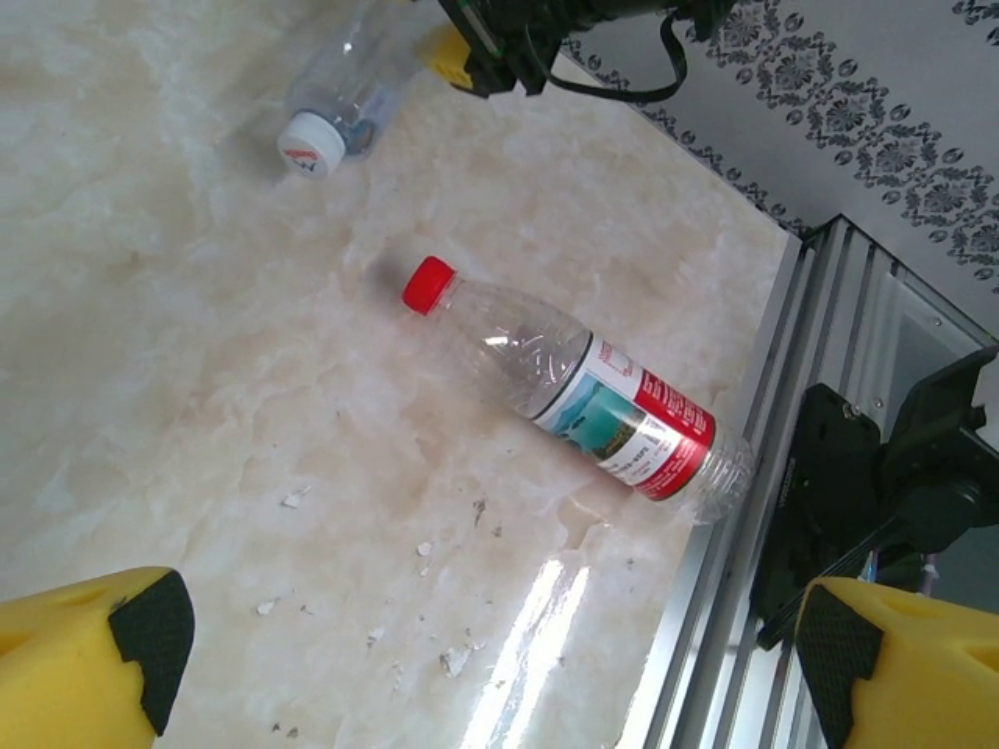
(1) What is the maximum extent of the bottle at (528, 354) (centimeters)? Digits only.
Solution: 22.5
(2) Depth to the bottle at (528, 354), please. (Unit: centimeters) Digits only.
Solution: 34.3
(3) For my lab report, what is the width of the bottle at (528, 354) (centimeters)? Digits only.
Solution: 5.9
